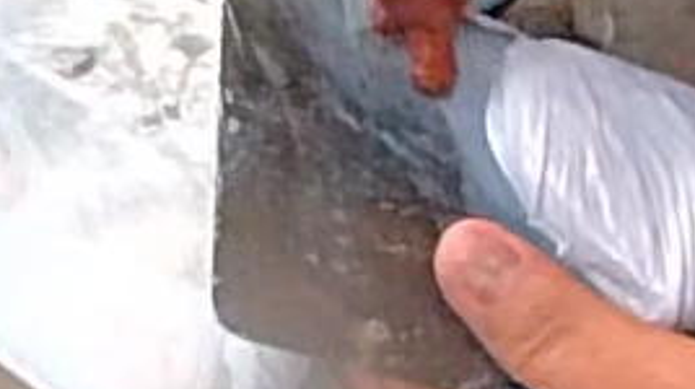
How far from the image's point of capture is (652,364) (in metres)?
0.296

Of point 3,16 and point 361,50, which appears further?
point 3,16

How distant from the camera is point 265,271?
30.5cm

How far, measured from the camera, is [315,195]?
31.9cm

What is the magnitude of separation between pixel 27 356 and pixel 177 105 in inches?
2.68

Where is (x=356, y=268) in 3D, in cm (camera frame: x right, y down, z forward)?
(0.2, 1.5, 31.4)

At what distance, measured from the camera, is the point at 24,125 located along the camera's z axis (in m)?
0.374

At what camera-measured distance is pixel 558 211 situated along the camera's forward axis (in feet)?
1.104

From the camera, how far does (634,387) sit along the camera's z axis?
0.294 meters

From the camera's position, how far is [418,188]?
1.088 feet

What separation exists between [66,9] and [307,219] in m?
0.107

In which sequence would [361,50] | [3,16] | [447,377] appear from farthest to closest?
[3,16]
[361,50]
[447,377]

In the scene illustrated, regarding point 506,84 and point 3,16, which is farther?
point 3,16

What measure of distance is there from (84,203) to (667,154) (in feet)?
0.433

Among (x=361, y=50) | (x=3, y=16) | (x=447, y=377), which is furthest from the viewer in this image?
(x=3, y=16)

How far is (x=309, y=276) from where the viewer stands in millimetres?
309

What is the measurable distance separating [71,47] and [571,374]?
15.4 cm

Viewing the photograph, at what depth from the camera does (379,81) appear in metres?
0.341

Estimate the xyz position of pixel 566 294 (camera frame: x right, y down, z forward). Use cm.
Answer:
(4.3, 2.0, 30.8)

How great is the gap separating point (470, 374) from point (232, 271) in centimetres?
5.2

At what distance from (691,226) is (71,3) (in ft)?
0.522

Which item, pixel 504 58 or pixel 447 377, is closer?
pixel 447 377

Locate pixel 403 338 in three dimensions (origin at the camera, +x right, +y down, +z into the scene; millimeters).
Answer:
(11, 29, 310)
